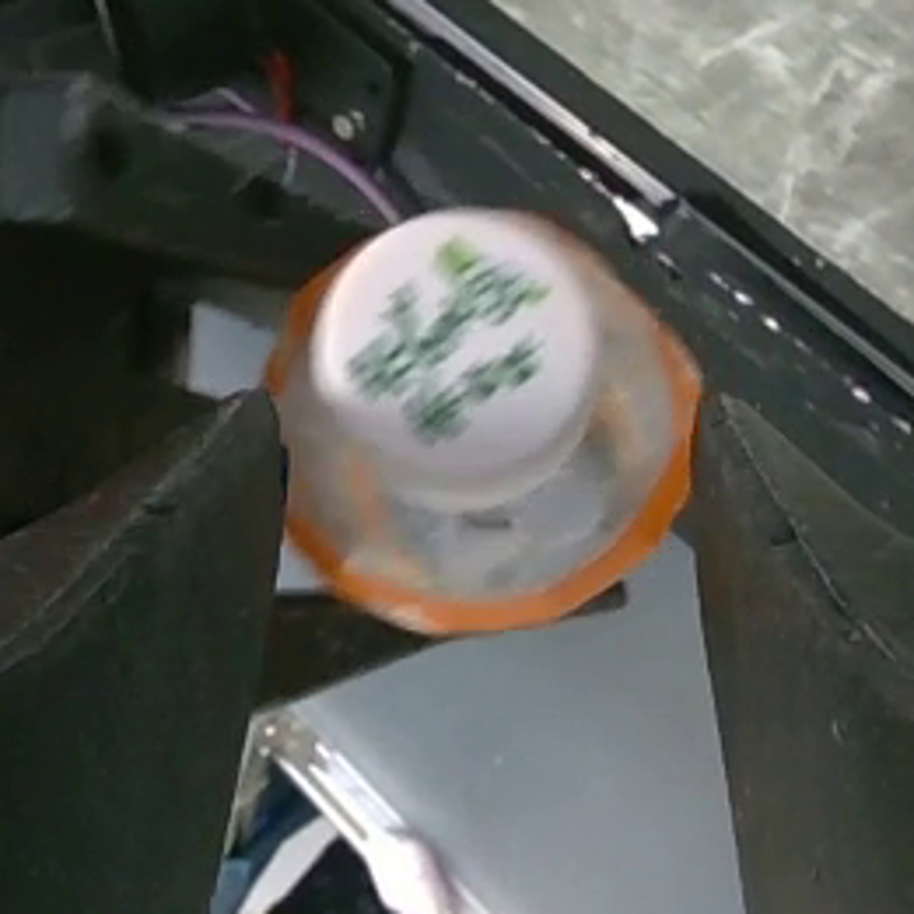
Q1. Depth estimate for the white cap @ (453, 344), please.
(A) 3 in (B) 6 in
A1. B

